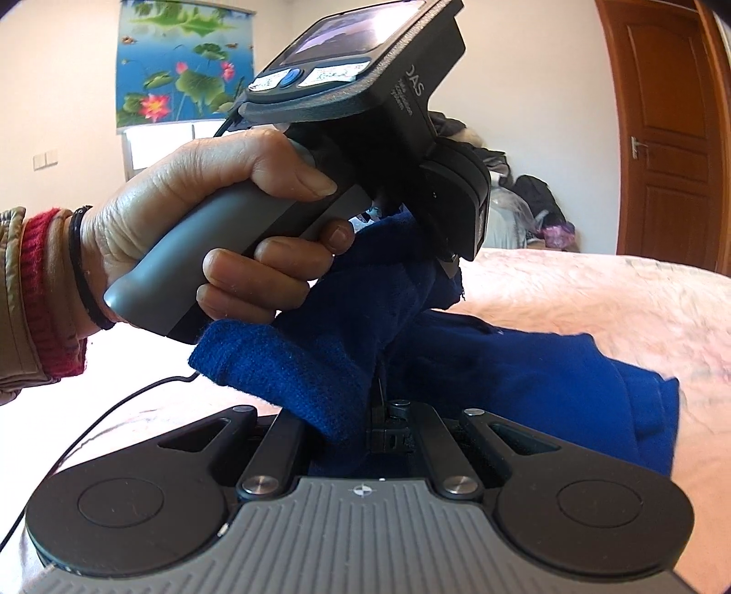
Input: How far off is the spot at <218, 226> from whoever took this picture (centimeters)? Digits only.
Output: 14.0
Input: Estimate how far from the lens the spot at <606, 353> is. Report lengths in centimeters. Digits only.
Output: 27.0
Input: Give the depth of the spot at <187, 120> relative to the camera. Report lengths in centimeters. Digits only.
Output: 202.5
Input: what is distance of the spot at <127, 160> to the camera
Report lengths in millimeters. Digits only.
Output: 1753
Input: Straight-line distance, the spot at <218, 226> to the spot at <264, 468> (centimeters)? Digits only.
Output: 11.4
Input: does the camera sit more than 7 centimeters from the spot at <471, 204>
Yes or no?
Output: yes
